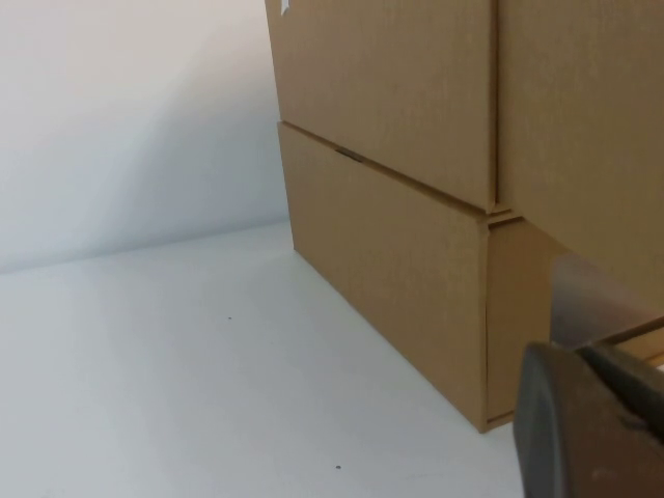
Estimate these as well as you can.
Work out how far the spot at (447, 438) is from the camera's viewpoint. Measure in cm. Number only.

37.6

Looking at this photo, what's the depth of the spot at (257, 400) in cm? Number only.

43.0

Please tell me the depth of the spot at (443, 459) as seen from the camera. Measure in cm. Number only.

36.1

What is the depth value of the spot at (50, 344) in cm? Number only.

53.6

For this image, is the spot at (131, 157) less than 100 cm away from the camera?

Yes.

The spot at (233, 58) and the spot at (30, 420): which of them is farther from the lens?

spot at (233, 58)

